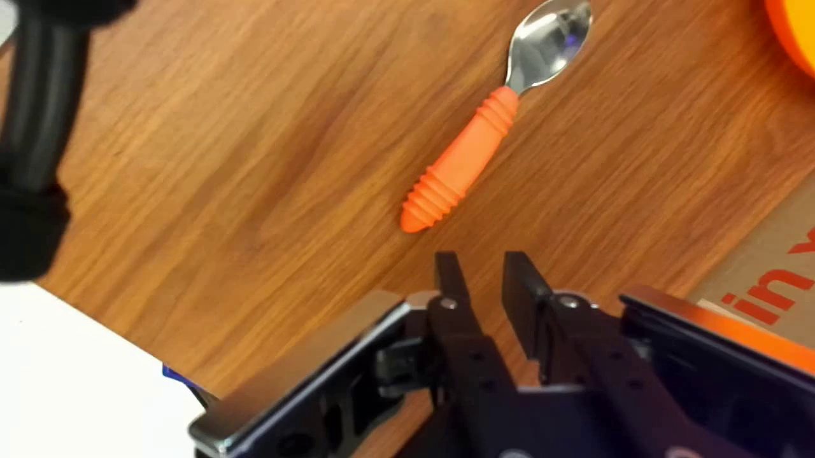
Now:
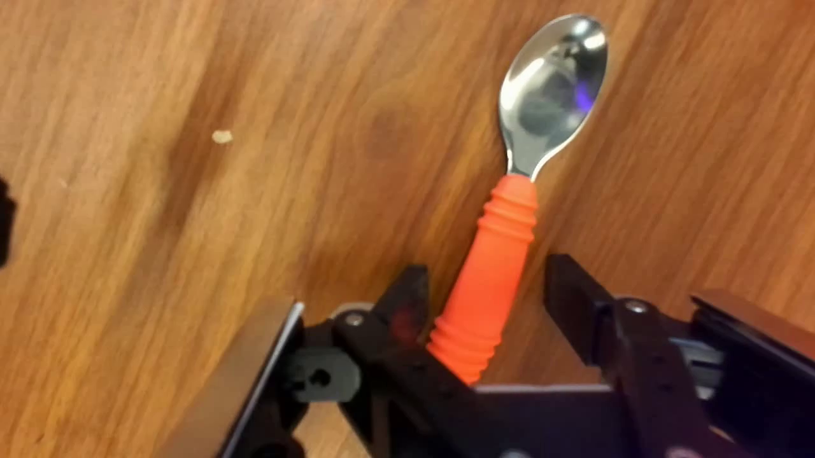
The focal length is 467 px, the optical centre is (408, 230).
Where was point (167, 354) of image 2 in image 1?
[232, 126]
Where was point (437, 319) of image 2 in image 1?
[428, 168]
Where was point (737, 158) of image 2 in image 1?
[644, 138]
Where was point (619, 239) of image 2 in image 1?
[557, 164]
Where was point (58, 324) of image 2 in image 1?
[165, 72]
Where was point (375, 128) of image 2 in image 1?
[430, 22]
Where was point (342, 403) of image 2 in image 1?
on the gripper
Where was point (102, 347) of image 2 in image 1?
[188, 102]
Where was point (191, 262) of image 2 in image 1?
[275, 65]
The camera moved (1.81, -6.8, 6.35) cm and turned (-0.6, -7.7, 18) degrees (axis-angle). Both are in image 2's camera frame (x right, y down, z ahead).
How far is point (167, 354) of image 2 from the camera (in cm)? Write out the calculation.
Same point in image 1: (232, 126)
Lens distortion: small
With the camera's turn undone = (232, 126) rotated by (0.6, 7.7, -18) degrees = (277, 173)
Parallax in y = 173 - 354 = -181 px
Pixels from centre = 173 - 230 = -57 px
Depth = (focal length * move down - pixels from centre * move ahead) / parallax = (467 * (-6.8) - (-57) * 6.35) / (-181) = (-3175.6 - (-361.95)) / (-181) = -2813.65 / (-181) = 15.5 cm
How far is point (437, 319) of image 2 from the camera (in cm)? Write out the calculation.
Same point in image 1: (428, 168)
Lens distortion: small
With the camera's turn undone = (428, 168) rotated by (0.6, 7.7, -18) degrees = (469, 149)
Parallax in y = 149 - 319 = -170 px
Pixels from centre = 149 - 230 = -81 px
Depth = (focal length * move down - pixels from centre * move ahead) / parallax = (467 * (-6.8) - (-81) * 6.35) / (-170) = (-3175.6 - (-514.35)) / (-170) = -2661.25 / (-170) = 15.7 cm
